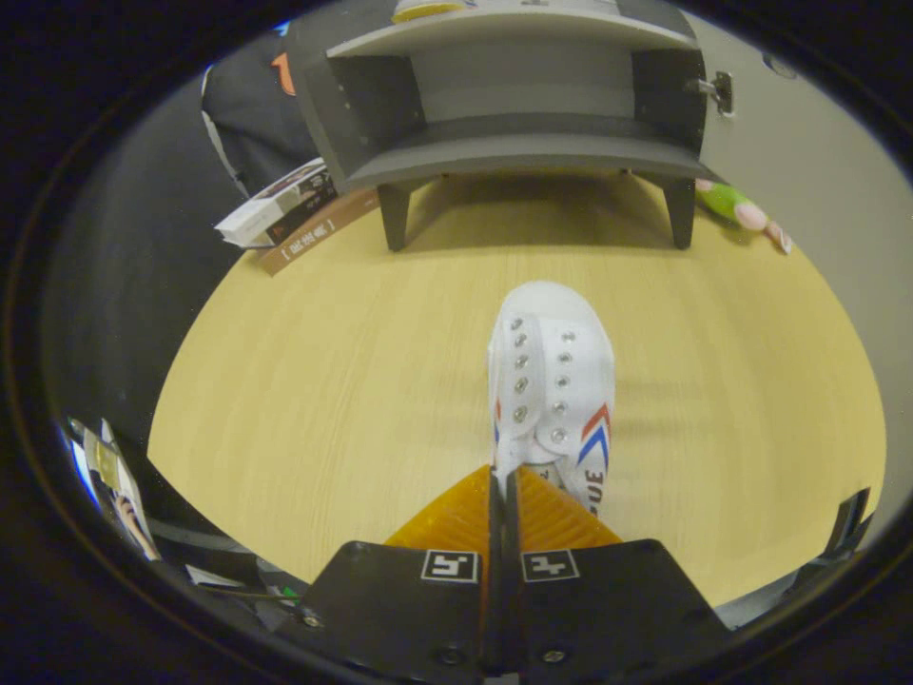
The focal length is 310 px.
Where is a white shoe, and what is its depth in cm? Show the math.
Location: (548, 350)
Endpoints: (490, 398), (613, 398)
Size in pixels = 613 − 490 = 123 px
True size ≈ 6.1 cm
Distance = focal length × true size ÷ size in pixels = 310 × 6.1 ÷ 123 = 15.4 cm
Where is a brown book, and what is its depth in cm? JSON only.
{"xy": [354, 205], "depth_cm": 41.6}
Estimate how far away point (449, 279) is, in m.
0.312
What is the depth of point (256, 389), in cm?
26.1
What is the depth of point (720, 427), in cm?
18.3
